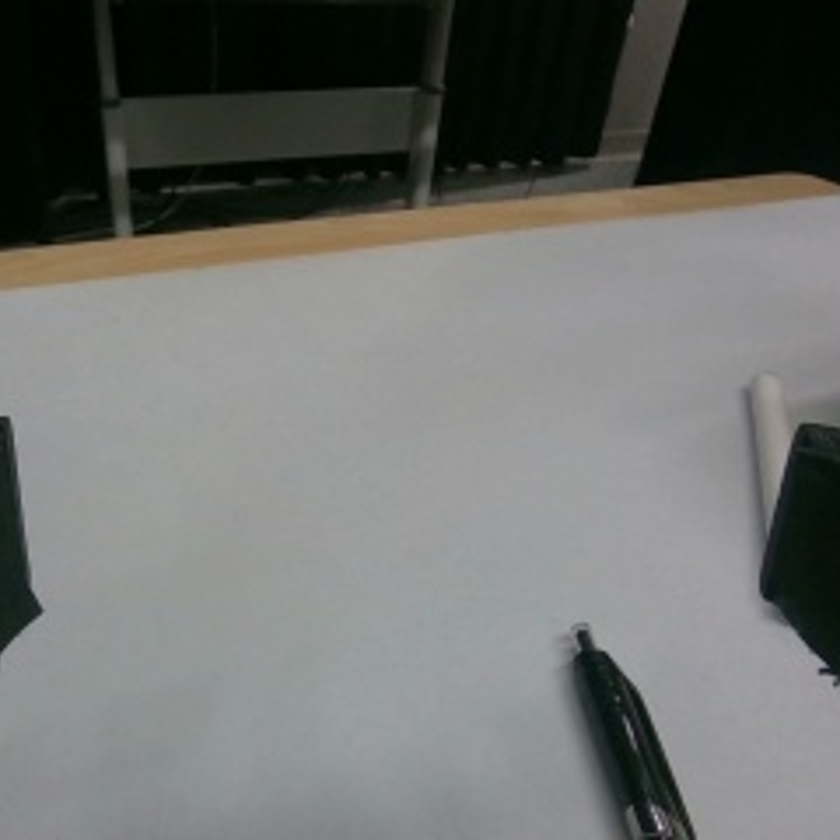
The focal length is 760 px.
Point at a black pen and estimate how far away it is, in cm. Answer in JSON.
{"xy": [649, 799], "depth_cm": 17.6}
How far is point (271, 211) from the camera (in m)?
2.20
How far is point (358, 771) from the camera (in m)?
0.19
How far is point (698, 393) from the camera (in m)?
0.34
